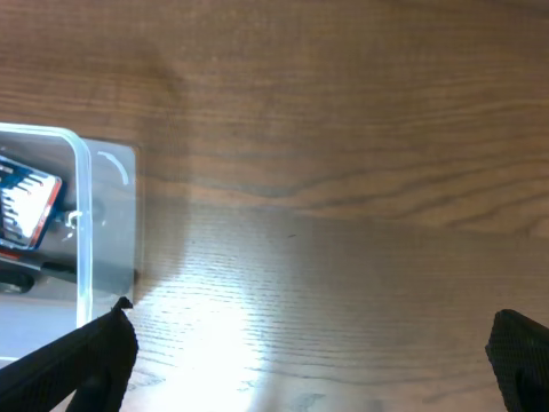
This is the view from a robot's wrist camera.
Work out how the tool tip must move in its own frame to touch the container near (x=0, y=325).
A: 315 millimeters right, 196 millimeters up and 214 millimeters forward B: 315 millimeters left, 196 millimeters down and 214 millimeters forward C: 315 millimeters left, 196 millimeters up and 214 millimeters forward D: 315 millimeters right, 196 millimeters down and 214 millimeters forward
B: 315 millimeters left, 196 millimeters down and 214 millimeters forward
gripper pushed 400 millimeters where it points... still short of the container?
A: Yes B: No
B: No
